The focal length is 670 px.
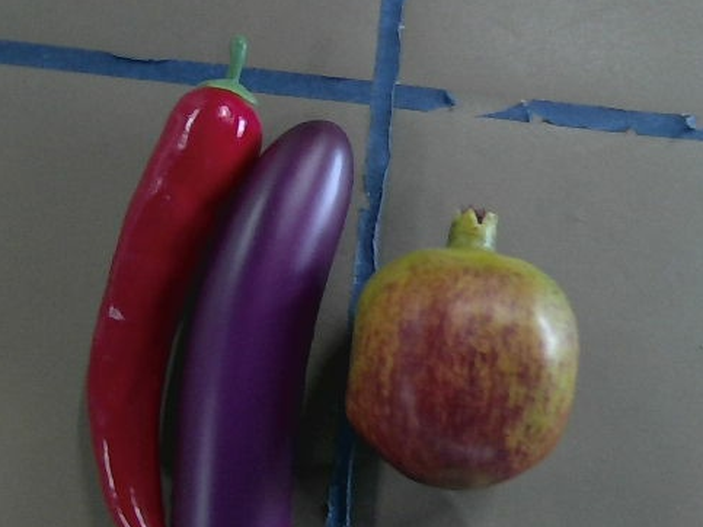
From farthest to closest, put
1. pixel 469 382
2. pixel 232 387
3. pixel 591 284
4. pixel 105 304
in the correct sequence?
pixel 591 284 > pixel 105 304 > pixel 232 387 > pixel 469 382

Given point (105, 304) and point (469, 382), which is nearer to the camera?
point (469, 382)

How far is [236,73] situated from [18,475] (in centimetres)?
17.3

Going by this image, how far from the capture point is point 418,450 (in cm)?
19.0

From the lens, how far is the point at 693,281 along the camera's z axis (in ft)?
0.861

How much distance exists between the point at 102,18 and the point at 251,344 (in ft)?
0.503

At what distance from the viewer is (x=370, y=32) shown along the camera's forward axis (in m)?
0.275

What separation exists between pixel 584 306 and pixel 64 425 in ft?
0.666

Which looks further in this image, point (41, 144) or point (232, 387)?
point (41, 144)

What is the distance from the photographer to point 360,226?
0.867 ft

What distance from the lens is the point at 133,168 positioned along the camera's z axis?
267 millimetres

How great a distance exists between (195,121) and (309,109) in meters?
0.051

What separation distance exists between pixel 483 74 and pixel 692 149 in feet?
0.294

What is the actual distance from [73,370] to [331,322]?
0.098 meters

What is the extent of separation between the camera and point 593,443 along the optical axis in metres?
0.254

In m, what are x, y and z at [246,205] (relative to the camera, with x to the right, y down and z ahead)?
(-0.036, -0.020, 0.231)

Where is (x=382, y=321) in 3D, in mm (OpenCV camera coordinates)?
(9, 17, 196)

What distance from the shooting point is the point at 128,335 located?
238 millimetres

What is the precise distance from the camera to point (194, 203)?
23.9 centimetres

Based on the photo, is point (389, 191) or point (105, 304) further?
point (389, 191)

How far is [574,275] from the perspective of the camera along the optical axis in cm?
26.2

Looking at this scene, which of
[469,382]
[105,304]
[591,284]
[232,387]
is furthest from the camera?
[591,284]

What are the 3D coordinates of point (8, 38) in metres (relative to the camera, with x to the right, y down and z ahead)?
(-0.138, -0.090, 0.275)
